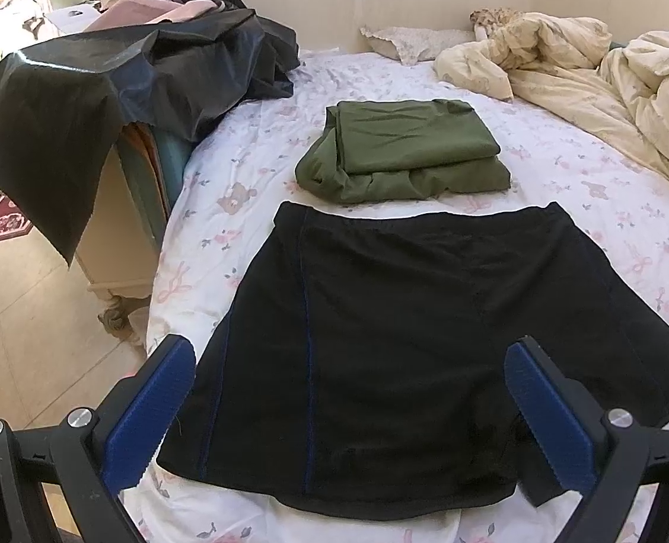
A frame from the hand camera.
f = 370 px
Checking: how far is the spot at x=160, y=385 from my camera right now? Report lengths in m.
approximately 0.088 m
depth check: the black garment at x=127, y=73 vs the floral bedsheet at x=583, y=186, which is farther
the floral bedsheet
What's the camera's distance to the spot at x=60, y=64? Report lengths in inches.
approximately 14.4 in
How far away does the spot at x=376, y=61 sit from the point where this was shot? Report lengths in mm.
approximately 1203 mm
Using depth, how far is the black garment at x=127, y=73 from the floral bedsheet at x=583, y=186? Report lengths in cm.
approximately 72.6 cm
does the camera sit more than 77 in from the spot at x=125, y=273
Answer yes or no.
no
